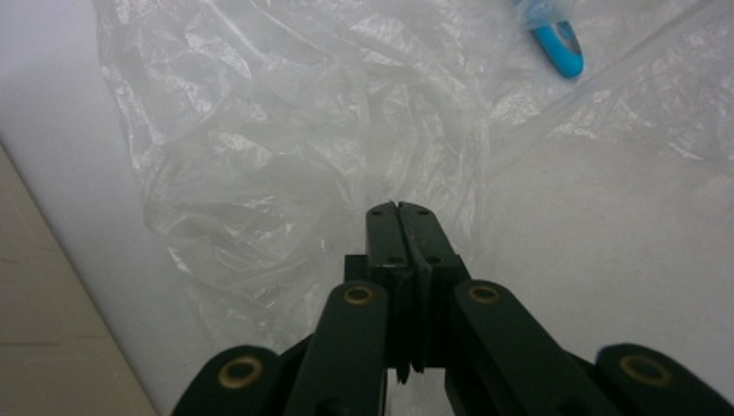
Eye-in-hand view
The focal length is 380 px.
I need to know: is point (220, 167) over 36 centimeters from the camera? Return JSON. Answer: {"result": false}
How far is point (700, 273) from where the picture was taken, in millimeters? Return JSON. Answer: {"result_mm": 122}
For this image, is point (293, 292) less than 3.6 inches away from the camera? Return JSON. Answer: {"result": false}
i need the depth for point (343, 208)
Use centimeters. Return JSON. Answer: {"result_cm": 12.9}
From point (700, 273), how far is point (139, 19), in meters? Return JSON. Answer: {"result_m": 0.249}
